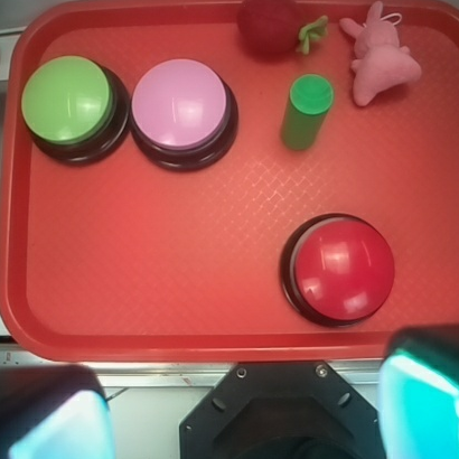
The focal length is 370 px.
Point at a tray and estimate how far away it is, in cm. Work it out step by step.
Pixel: (178, 306)
Opposite edges: (254, 59), (258, 360)
Span in the image = sqrt((258 - 254)^2 + (360 - 59)^2) = 301 px
Real span: about 24.3 cm
Distance from the camera = focal length * real span / span in the image = 370 * 24.3 / 301 = 29.9 cm
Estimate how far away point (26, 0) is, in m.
0.289
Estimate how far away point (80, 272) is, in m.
0.289
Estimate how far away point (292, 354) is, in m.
0.275
